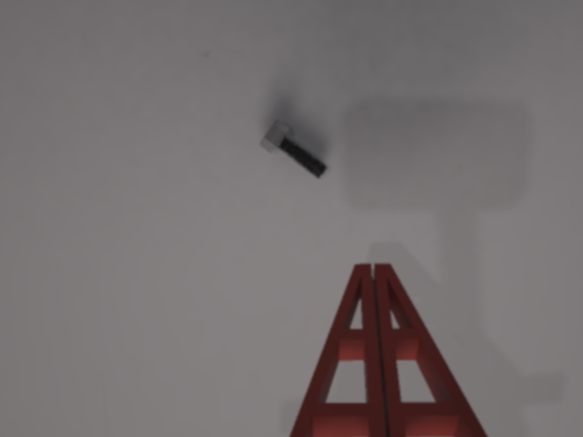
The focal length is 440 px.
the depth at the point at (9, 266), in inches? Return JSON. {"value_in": 6.1}
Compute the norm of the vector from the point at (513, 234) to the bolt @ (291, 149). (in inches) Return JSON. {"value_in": 3.8}
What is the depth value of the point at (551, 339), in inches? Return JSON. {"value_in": 7.0}
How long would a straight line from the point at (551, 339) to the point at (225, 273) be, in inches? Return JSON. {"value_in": 5.5}
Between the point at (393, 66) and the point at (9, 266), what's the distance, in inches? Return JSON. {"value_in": 5.7}
